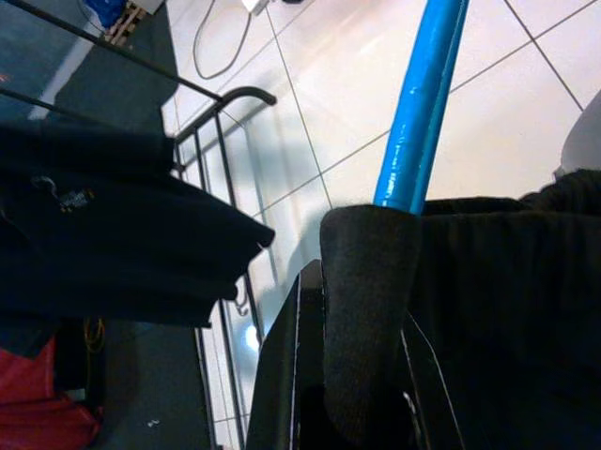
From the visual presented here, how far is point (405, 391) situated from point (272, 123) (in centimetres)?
118.1

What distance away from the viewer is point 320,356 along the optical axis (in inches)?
2.66

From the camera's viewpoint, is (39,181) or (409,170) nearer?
(409,170)

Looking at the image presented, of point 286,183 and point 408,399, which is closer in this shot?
point 408,399

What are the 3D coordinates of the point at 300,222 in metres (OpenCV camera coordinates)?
(-0.010, -0.002, 1.038)

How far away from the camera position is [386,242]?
61mm

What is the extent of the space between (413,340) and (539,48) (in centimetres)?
87.0

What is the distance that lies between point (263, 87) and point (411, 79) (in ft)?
4.12

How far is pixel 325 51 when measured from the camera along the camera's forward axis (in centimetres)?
109.8

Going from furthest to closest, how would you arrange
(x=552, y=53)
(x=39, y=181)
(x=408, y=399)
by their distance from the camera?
1. (x=552, y=53)
2. (x=39, y=181)
3. (x=408, y=399)

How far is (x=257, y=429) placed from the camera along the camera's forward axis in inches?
2.40

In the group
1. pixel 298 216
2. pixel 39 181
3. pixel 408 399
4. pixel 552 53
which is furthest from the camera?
pixel 298 216

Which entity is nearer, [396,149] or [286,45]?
[396,149]

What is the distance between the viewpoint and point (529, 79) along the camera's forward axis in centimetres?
74.2

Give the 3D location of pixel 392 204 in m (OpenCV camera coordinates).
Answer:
(0.016, -0.003, 0.069)

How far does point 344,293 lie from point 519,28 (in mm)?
918

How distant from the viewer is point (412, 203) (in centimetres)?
6.8

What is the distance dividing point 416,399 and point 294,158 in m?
1.06

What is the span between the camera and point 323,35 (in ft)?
3.65

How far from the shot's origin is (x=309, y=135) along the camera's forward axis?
107.5cm

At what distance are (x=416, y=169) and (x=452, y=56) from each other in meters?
0.03

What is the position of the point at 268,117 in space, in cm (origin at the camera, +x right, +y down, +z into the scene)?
(-11.2, -33.3, 121.1)

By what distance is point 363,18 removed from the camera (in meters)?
1.01
